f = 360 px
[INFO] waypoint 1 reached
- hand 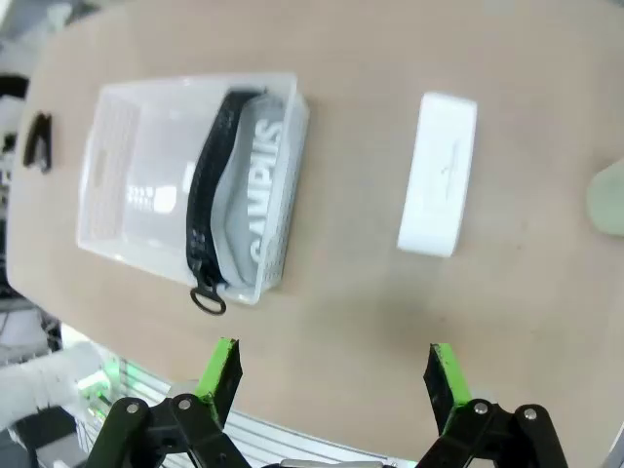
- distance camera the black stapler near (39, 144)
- 62.3 centimetres
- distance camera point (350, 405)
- 39.1 centimetres
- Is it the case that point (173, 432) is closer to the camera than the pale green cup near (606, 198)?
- Yes
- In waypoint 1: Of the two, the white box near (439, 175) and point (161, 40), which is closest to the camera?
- The white box near (439, 175)
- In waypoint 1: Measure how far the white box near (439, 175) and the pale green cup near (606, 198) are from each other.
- 18.9 centimetres
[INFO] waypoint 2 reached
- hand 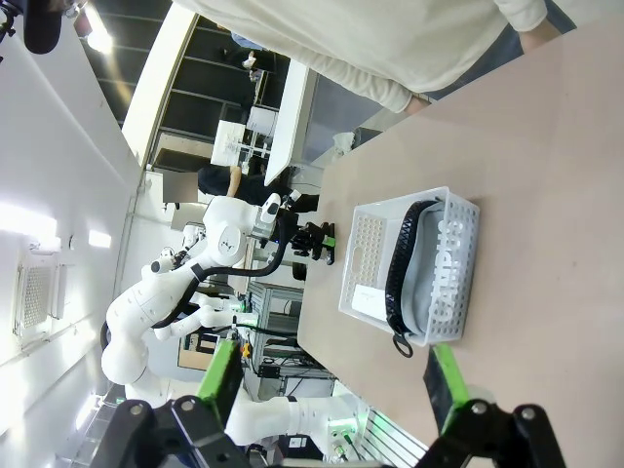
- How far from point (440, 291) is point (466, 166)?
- 22.6 centimetres
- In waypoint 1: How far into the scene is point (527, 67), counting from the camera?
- 28.3 centimetres
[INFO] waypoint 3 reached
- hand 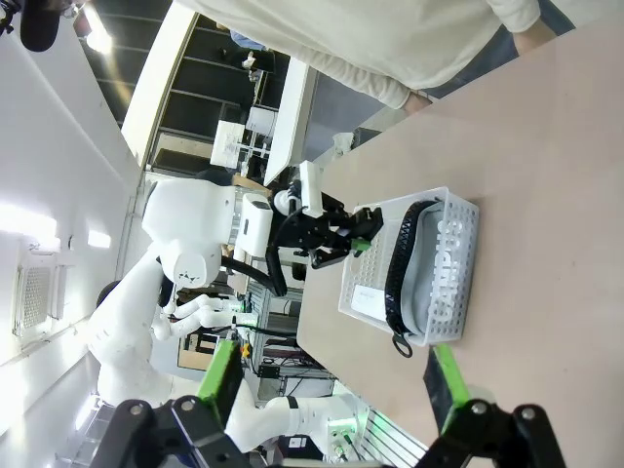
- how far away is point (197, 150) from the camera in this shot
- 545.1 centimetres
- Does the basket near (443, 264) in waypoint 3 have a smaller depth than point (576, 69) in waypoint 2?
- No
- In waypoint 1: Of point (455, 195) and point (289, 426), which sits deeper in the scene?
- Point (289, 426)
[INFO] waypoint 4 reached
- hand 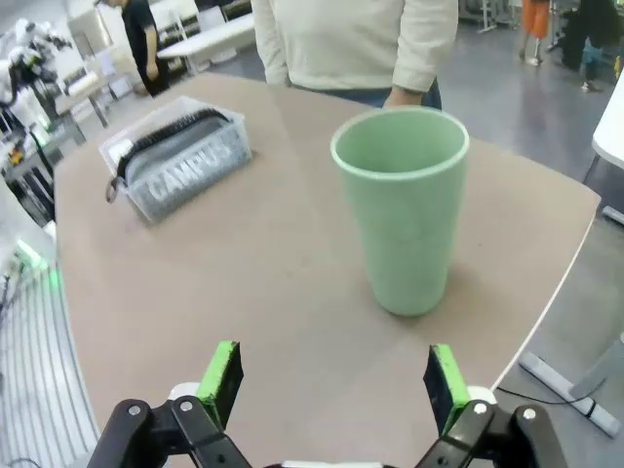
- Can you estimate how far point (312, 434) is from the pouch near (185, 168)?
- 44.5 centimetres
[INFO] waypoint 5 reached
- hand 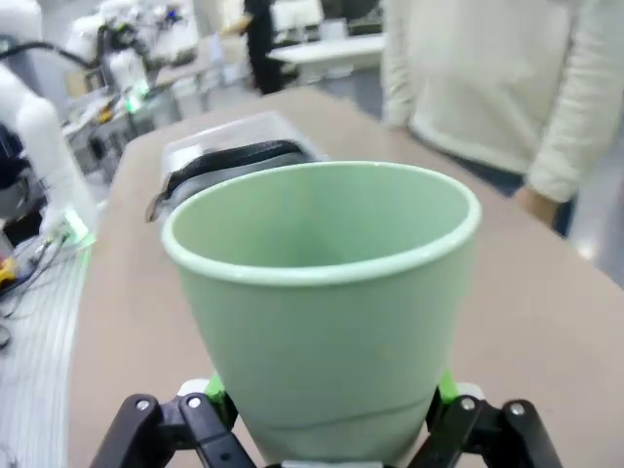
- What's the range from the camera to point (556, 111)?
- 36.1 centimetres
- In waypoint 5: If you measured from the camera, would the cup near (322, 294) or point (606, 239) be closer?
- The cup near (322, 294)
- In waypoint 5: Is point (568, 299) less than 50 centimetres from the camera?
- Yes
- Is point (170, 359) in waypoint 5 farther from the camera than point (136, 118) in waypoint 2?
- No
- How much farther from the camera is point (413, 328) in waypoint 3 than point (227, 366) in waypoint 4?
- 37.1 centimetres
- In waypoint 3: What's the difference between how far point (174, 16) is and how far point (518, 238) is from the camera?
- 433.0 centimetres
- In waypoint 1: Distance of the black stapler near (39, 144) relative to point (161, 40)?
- 40.2 centimetres
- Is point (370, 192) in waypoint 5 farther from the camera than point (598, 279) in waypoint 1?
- No
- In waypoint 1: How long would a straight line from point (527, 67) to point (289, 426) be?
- 51.0 centimetres
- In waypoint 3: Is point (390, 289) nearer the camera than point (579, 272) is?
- No
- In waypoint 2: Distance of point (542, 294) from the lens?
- 36.9 centimetres
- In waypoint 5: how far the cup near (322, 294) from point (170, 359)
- 34.7 centimetres
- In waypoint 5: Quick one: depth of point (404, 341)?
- 6.7 centimetres
